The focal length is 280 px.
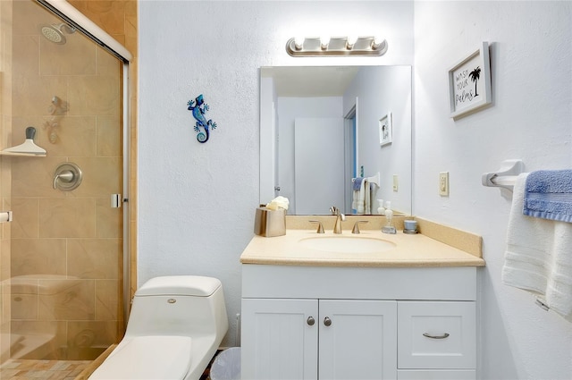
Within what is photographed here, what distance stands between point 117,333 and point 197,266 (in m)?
0.61

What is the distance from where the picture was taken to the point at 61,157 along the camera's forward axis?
4.53ft

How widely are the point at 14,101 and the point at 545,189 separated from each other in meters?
1.92

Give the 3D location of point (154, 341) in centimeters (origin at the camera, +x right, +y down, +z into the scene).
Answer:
(-58, 66, 125)

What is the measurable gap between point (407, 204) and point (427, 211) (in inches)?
6.8

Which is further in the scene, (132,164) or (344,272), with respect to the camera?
(132,164)

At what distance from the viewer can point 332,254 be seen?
115cm

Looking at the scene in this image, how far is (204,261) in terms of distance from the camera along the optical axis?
171 cm

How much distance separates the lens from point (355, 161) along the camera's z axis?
66.9 inches

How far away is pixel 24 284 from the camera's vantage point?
4.23ft

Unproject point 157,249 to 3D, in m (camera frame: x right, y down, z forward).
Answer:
(-0.78, 0.36, 1.72)

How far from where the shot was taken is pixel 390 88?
5.49 feet

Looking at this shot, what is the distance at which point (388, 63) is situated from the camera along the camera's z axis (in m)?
1.69

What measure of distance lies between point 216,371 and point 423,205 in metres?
1.39

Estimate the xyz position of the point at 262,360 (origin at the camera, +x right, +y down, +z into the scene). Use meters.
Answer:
(-0.09, 0.64, 1.07)

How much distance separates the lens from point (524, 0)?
852 millimetres

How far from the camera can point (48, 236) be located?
53.9 inches

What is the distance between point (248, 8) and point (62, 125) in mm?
1191

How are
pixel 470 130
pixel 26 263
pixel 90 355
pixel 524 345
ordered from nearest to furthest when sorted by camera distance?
pixel 524 345 → pixel 470 130 → pixel 26 263 → pixel 90 355

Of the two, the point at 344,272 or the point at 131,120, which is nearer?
the point at 344,272

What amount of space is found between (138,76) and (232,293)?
142 cm

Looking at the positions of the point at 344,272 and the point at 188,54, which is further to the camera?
the point at 188,54

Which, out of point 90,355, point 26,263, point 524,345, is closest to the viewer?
point 524,345
